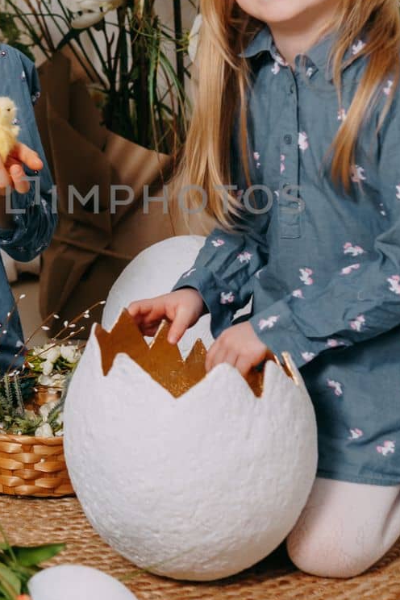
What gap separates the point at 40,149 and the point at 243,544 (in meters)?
0.64

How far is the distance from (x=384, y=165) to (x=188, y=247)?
0.40 metres

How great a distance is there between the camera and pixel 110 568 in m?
1.43

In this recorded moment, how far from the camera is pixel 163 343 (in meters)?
1.50

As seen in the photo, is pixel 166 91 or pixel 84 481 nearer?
pixel 84 481

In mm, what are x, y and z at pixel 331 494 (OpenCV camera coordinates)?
(147, 218, 1431)

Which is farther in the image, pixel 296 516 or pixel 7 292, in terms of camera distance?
pixel 7 292

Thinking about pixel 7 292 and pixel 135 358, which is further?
pixel 7 292

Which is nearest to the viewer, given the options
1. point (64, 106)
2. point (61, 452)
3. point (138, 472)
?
point (138, 472)

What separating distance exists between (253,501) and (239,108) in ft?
1.71

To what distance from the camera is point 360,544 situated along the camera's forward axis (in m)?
1.40

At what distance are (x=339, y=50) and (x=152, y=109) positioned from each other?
53 centimetres

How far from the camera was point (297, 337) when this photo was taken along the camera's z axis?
1.36m

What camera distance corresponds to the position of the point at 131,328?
4.85 ft

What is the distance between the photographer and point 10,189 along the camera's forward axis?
163 centimetres

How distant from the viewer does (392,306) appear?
135cm

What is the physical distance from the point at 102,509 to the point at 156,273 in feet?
1.51

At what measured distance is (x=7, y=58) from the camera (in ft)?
5.60

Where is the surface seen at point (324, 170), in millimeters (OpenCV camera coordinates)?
(145, -151, 1451)

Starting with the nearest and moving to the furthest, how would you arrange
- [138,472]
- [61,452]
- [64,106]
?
[138,472] → [61,452] → [64,106]

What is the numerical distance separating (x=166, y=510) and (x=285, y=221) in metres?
0.40

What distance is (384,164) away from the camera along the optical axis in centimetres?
139

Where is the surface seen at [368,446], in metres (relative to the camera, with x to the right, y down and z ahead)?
(0.19, 0.16, 1.44)
